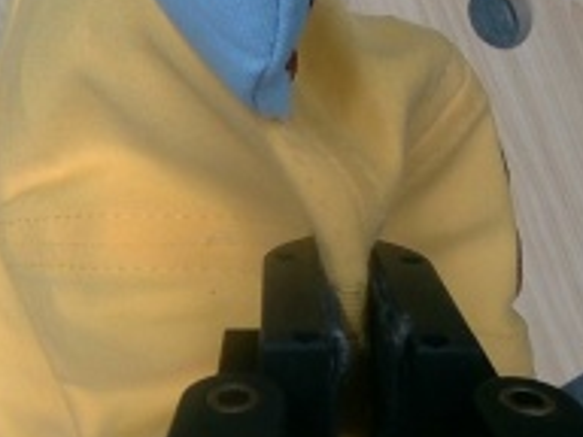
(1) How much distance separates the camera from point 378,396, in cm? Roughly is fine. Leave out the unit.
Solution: 9
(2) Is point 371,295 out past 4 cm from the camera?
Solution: yes
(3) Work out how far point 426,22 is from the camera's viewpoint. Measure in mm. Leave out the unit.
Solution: 444
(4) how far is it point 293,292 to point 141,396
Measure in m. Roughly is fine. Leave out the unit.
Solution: 0.06
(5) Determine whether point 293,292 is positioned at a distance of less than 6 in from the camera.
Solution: yes
